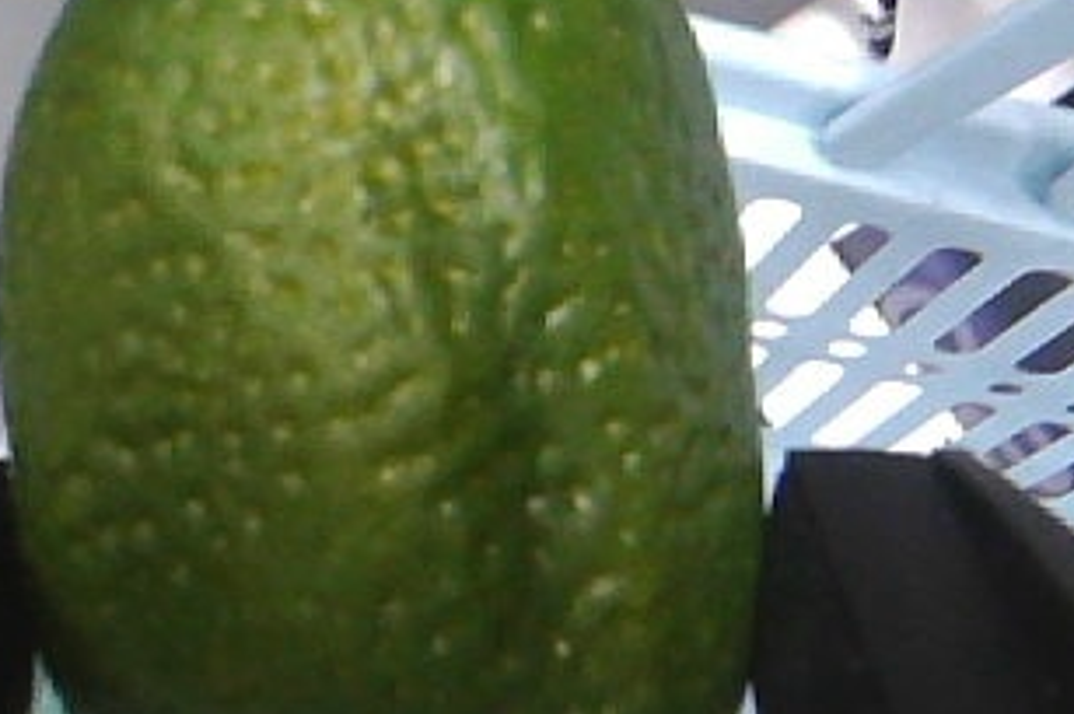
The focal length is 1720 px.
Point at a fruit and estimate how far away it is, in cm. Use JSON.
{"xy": [376, 379], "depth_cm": 10.2}
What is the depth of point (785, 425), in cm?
41.9
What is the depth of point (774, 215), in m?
0.32
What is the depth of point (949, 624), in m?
0.10
